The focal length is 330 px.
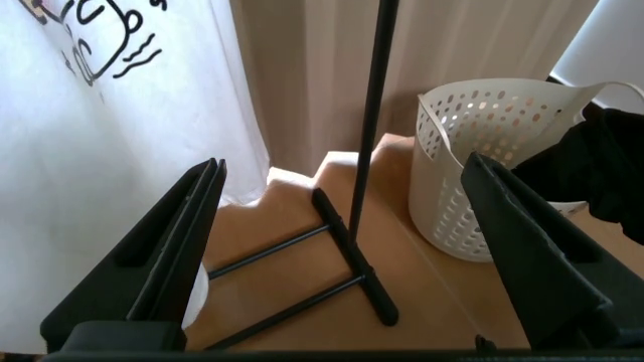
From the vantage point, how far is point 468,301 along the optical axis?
785mm

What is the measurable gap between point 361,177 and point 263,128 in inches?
13.71

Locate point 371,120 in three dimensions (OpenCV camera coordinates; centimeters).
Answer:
(8.4, -9.7, 52.1)

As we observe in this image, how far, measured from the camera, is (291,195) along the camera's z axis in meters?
1.003

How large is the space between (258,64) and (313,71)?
0.124m

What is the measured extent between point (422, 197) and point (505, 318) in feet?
1.104

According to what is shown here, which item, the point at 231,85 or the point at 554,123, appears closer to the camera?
the point at 231,85

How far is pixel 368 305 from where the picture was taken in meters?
0.782

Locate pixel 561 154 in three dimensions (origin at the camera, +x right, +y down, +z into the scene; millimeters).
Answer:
(472, -52, 630)

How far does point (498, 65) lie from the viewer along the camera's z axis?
40.92 inches

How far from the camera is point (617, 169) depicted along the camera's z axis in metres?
0.568

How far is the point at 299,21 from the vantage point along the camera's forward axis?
0.642 m

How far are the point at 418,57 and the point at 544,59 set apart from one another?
0.572 metres

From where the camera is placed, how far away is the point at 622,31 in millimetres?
1017

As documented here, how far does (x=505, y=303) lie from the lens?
0.778 meters

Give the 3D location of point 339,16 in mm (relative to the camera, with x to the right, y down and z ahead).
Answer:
(45, -356, 706)

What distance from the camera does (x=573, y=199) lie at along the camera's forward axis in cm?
60.0

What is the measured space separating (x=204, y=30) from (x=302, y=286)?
2.028 ft

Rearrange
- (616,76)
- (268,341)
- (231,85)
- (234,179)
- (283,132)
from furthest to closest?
(616,76) > (283,132) > (268,341) > (234,179) > (231,85)

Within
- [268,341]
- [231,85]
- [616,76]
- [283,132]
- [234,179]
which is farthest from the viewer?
[616,76]

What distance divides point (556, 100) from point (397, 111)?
15.79 inches

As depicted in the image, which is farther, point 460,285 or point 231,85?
point 460,285
